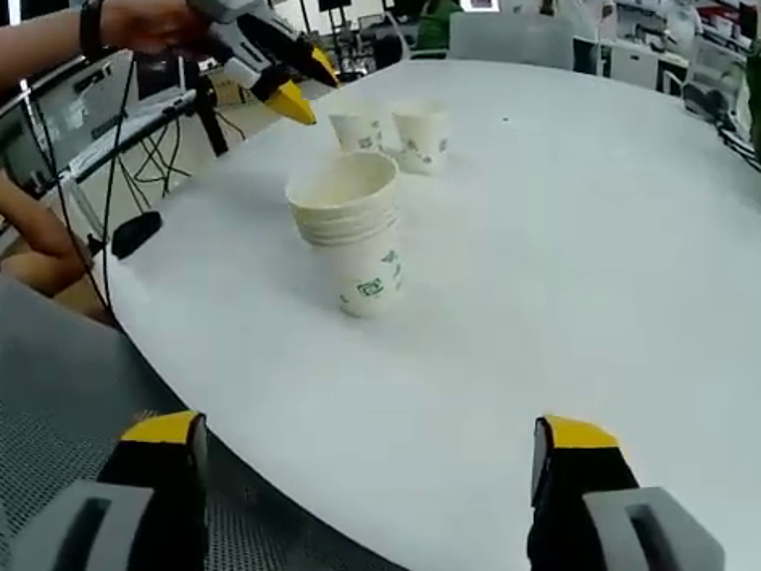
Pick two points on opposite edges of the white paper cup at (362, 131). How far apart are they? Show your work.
True size ~ 5.9 cm
Endpoints: (336, 131), (381, 131)
Size in pixels = 381 - 336 = 45 px
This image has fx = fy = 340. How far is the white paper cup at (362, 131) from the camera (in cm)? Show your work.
Distance = focal length * true size / size in pixels = 340 * 5.9 / 45 = 44.6 cm
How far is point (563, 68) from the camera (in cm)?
83.2
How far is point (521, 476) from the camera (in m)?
0.154
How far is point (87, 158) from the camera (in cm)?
43.7
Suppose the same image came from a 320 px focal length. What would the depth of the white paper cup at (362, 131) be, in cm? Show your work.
Distance = focal length * true size / size in pixels = 320 * 5.9 / 45 = 42.0 cm
